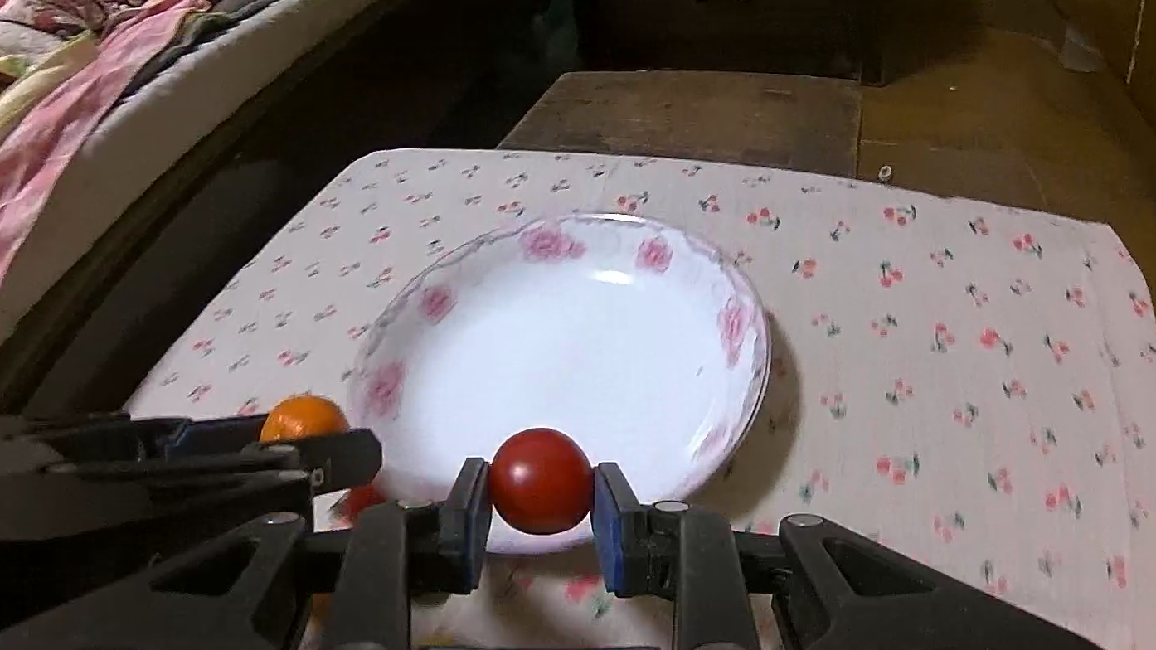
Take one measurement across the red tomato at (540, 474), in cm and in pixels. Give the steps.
True size ≈ 2.5 cm
Edges: (540, 429), (540, 534)
Size in pixels = 534 - 429 = 105 px
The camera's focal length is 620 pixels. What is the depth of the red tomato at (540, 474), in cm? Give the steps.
Depth = focal length · true size / size in pixels = 620 · 2.5 / 105 = 14.8 cm
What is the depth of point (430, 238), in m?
0.40
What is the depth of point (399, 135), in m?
0.66
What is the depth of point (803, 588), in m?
0.07
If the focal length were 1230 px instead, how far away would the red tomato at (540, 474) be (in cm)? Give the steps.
Depth = focal length · true size / size in pixels = 1230 · 2.5 / 105 = 29.3 cm
